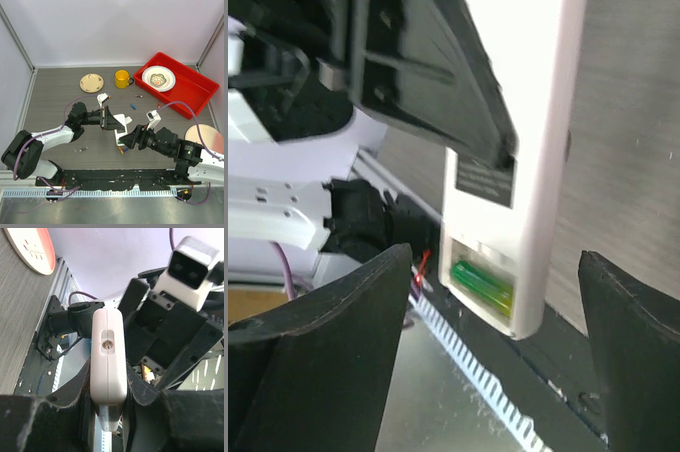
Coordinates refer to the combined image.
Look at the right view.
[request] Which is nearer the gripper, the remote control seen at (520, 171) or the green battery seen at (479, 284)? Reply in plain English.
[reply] Of the green battery seen at (479, 284) and the remote control seen at (520, 171), the one closer to the gripper's fingertips is the green battery.
